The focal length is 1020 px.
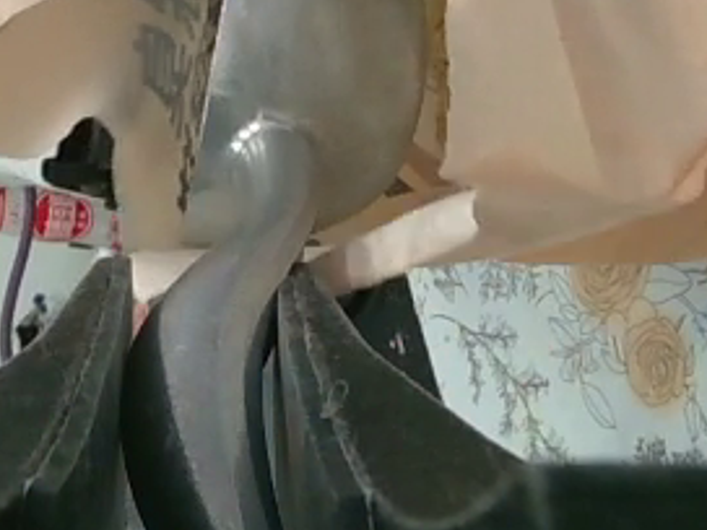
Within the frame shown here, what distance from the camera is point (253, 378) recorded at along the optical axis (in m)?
0.117

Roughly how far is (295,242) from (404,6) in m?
0.046

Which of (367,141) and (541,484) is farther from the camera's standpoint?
(367,141)

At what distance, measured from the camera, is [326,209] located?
15.8 centimetres

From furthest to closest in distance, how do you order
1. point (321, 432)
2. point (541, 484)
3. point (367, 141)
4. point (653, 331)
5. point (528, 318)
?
1. point (528, 318)
2. point (653, 331)
3. point (367, 141)
4. point (321, 432)
5. point (541, 484)

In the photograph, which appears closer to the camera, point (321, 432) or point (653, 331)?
point (321, 432)

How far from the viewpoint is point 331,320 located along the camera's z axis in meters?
0.116

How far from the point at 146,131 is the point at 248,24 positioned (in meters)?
0.054

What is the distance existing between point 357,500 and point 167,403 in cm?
4.4

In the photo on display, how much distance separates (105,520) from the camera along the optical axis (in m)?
0.106

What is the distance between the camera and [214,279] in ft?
0.413

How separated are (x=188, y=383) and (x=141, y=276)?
1.26 inches

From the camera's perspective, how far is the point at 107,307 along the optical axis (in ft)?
0.386

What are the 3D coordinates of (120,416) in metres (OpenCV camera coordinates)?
(-0.026, 0.017, 0.112)

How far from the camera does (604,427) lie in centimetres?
35.3

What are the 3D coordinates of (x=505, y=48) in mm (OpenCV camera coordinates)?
(23, -33, 158)

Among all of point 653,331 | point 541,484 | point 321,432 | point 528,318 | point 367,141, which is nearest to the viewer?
point 541,484

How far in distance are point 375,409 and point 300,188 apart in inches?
2.29

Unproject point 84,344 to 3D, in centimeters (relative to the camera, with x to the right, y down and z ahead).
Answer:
(-2.8, 0.8, 10.6)

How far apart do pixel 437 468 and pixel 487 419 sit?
13.45 inches

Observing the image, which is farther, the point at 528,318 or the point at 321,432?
the point at 528,318

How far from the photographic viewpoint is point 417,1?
0.163 m

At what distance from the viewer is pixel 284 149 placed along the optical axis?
0.147 meters
